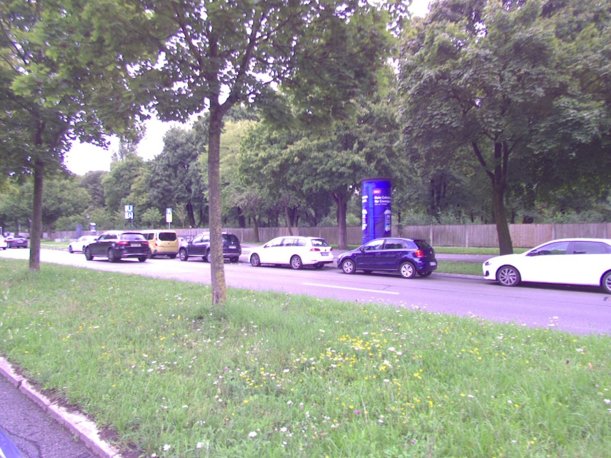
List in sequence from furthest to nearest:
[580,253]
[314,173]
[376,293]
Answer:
[314,173] → [580,253] → [376,293]

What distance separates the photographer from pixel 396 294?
9971 millimetres

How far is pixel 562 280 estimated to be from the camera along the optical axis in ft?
37.2

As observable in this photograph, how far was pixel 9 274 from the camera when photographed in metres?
12.5

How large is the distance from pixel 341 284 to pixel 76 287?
6.93m

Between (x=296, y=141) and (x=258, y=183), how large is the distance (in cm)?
357

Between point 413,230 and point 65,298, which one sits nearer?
point 65,298

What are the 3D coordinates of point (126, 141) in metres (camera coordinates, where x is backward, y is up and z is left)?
(-13.07, 2.72, 5.76)

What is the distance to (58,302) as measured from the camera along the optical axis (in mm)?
7175

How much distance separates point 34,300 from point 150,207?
220ft

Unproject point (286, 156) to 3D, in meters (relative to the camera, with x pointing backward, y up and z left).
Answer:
(-23.15, 4.00, 1.06)

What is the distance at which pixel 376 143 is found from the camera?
2362 cm

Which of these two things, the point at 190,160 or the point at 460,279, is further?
the point at 190,160

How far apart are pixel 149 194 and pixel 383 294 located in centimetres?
6051

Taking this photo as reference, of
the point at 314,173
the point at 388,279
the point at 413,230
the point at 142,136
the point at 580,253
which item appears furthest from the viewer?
the point at 413,230

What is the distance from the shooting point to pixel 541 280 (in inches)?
459

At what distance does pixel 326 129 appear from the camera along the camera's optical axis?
20.1 feet

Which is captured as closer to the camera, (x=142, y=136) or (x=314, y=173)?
(x=142, y=136)

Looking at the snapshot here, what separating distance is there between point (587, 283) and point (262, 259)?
12.7 m

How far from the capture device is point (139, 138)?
12666mm

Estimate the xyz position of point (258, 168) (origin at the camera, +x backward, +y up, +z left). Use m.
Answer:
(-24.67, 3.58, 2.87)

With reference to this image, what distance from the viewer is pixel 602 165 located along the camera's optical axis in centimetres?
1574

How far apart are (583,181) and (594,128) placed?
14097 mm
